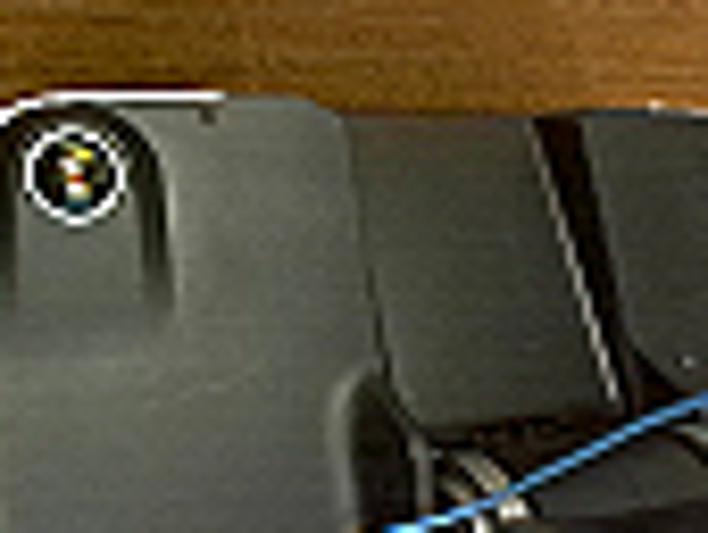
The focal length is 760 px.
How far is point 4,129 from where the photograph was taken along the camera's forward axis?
0.433 meters

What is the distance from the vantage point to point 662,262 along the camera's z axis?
565 millimetres

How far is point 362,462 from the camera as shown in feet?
1.422

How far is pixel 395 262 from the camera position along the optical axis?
531mm

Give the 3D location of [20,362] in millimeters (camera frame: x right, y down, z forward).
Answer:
(-179, 52, 409)

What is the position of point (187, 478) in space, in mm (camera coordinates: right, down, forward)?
(-92, 118, 417)

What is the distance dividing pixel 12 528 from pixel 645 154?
503 millimetres

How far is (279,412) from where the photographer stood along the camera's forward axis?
17.25 inches

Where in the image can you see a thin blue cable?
(645, 420)

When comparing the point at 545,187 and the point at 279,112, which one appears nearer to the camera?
the point at 279,112

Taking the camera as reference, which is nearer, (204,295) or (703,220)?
(204,295)

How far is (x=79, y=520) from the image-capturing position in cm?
39.8

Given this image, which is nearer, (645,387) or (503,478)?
(503,478)

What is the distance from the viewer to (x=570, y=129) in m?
0.591

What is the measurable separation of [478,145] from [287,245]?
0.684ft

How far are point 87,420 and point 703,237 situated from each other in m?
0.464

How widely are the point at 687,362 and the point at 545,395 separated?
11.2cm

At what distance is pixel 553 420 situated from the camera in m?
0.523
